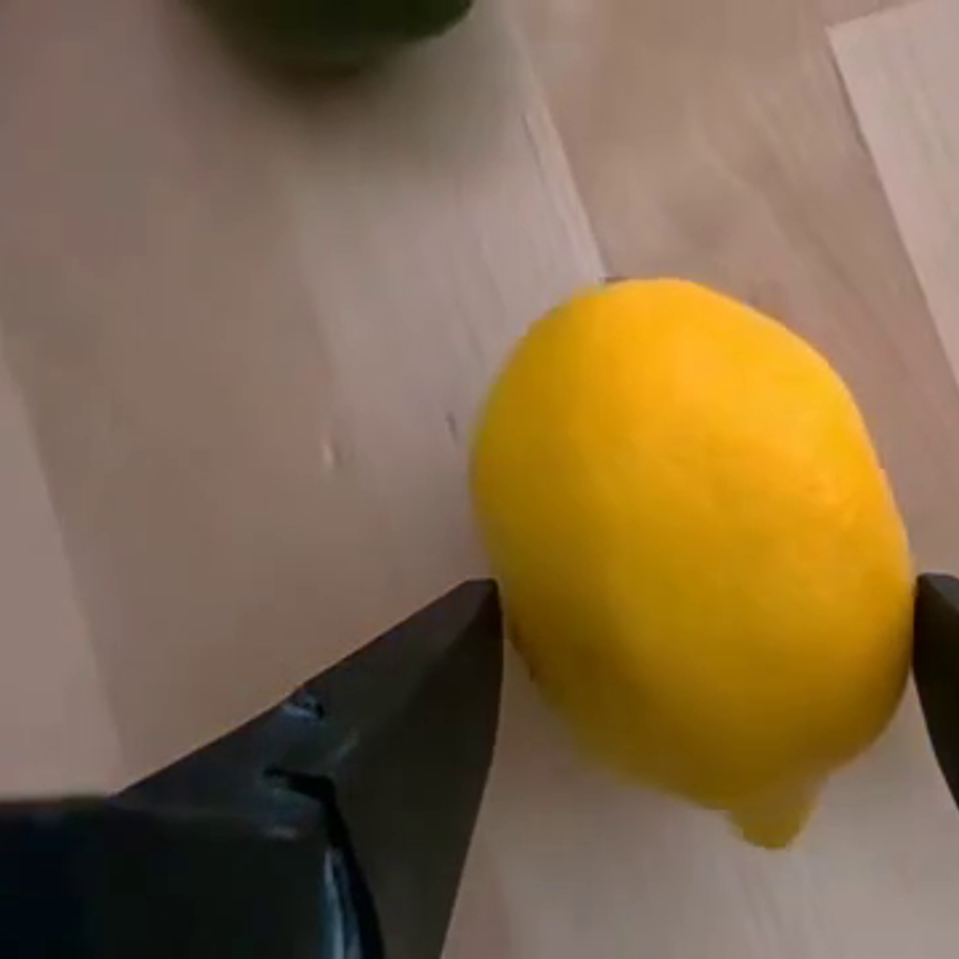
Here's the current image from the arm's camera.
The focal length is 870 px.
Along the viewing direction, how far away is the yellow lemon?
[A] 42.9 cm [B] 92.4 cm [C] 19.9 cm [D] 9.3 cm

D

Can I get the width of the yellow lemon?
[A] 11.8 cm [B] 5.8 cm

B

